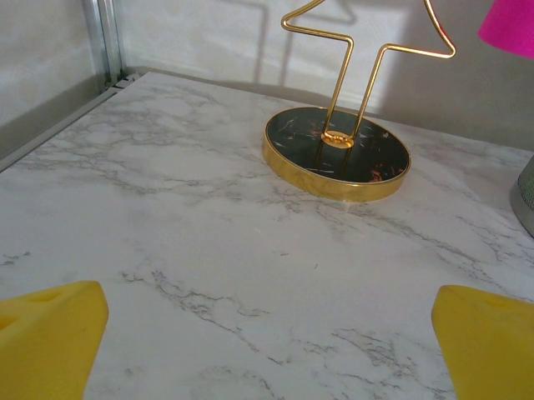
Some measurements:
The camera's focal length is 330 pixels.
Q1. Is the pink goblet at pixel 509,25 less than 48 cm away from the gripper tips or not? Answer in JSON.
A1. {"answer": true}

